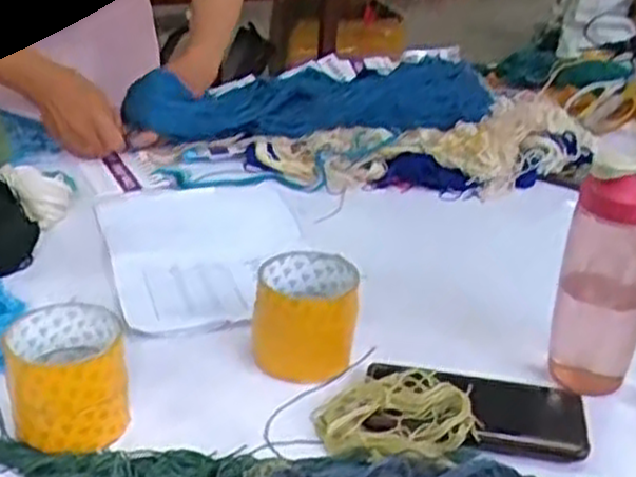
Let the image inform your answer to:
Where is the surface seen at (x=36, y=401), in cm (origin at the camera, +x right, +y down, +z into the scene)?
(-19.1, 11.1, 56.9)

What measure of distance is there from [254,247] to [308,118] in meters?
0.301

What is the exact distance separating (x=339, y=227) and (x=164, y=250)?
213 mm

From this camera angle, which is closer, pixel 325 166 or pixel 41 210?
pixel 41 210

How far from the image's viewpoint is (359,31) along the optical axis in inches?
112.40

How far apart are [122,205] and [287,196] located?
192 millimetres

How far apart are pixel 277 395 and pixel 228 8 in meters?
0.715

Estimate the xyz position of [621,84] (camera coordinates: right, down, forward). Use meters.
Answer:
(0.462, -0.233, 1.291)

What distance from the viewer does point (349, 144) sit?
1.091m

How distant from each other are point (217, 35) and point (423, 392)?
731 millimetres

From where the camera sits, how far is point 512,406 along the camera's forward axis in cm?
64.5

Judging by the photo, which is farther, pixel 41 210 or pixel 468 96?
pixel 468 96

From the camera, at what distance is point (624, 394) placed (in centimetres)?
68.8

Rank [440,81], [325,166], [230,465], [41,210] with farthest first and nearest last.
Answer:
[440,81] → [325,166] → [41,210] → [230,465]

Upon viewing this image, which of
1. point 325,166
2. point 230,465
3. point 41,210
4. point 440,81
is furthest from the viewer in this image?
point 440,81

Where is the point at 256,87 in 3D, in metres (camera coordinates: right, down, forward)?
(-0.084, -0.208, 1.157)

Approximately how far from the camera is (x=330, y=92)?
1.161 metres

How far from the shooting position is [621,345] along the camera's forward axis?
0.682 metres

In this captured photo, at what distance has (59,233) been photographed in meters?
0.880

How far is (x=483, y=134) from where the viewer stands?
108.8 centimetres

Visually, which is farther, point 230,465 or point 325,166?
point 325,166

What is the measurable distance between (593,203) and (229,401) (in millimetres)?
312

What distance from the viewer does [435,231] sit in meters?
1.005
